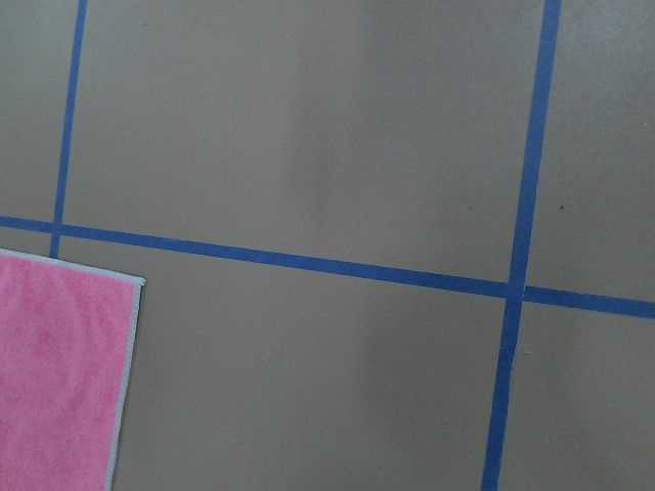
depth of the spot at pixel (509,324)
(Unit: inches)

The depth is 12 inches.

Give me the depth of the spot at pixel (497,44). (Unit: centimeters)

I'd say 32 centimeters.

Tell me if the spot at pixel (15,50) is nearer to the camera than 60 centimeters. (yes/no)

yes

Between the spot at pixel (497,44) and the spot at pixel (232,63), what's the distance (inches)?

8 inches

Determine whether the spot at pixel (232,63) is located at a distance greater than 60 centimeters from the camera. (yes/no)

no

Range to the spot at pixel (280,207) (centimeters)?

36 centimeters from the camera.

